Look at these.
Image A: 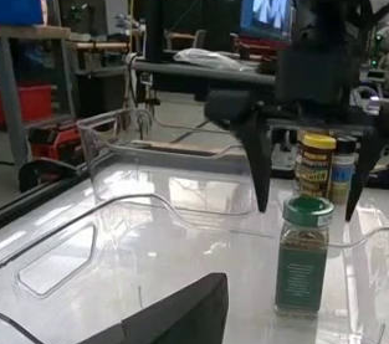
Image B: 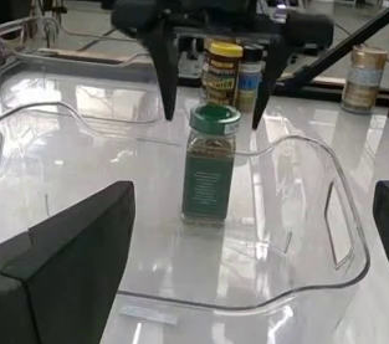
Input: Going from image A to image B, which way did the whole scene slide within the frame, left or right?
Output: left
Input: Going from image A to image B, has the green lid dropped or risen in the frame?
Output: risen
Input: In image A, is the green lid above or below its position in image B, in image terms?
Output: below
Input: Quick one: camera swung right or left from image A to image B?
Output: right
